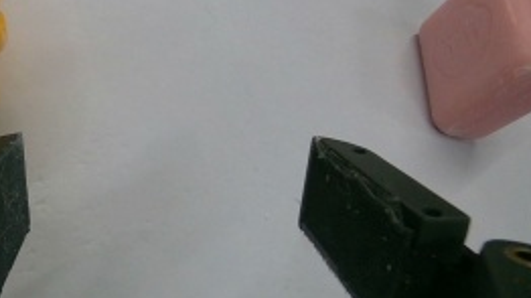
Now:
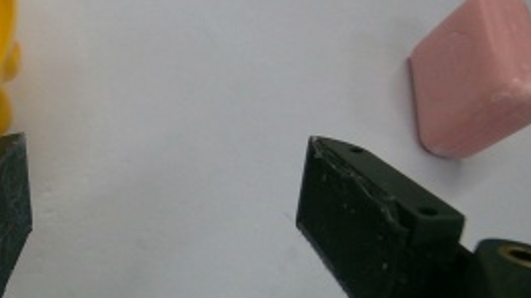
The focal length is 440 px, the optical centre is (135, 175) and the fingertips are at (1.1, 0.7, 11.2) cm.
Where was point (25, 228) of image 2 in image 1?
[22, 228]
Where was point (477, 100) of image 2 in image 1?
[496, 75]
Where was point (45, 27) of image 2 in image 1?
[32, 2]
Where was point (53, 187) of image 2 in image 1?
[45, 176]
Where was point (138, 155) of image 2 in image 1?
[138, 140]
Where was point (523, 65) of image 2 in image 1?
out of view
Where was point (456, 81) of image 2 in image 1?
[473, 56]
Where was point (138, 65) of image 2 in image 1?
[135, 44]
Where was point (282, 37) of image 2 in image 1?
[285, 13]
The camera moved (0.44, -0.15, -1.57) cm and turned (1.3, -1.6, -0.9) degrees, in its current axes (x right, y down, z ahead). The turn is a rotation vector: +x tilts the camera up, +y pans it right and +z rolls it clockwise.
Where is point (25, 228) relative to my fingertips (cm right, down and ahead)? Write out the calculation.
Match in image 1: (22, 228)
Lens distortion: small
With the camera's turn undone = (22, 228) rotated by (-1.3, 1.6, 0.9) degrees = (34, 236)
Disparity in x = 34 - 25 = 9 px, too small to triangulate
Depth by eye ~ 11.0 cm
Right of the camera = (x - centre x) * depth / focal length = (25 - 135) * 11.0 / 440 = -2.8 cm
Down from the camera = (y - centre y) * depth / focal length = (228 - 175) * 11.0 / 440 = 1.3 cm
From the fingertips = (right, down, depth) - fingertips = (-2.8, 1.3, 11.0) - (1.1, 0.7, 11.2) = (-3.9, 0.6, -0.2) cm
Would the fingertips close on that exact spot? maybe
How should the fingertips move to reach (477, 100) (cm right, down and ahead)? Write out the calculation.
Match in image 1: (496, 75)
Lens distortion: small
With the camera's turn undone = (496, 75) rotated by (-1.3, 1.6, 0.9) degrees = (517, 89)
Disparity in x = 517 - 477 = 40 px
Pixels from centre = 517 - 135 = 382 px
Depth = (focal length * move right - pixels from centre * move ahead) / disparity = (440 * 0.44 - 382 * (-1.57)) / 40 = (193.6 - (-599.74)) / 40 = 793.34 / 40 = 19.8 cm
Right of the camera = (x - centre x) * depth / focal length = (477 - 135) * 19.8 / 440 = 15.4 cm
Down from the camera = (y - centre y) * depth / focal length = (100 - 175) * 19.8 / 440 = -3.4 cm
From the fingertips = (right, down, depth) - fingertips = (15.4, -3.4, 19.8) - (1.1, 0.7, 11.2) = (14.3, -4.1, 8.6) cm
Would the fingertips close on that exact spot? no
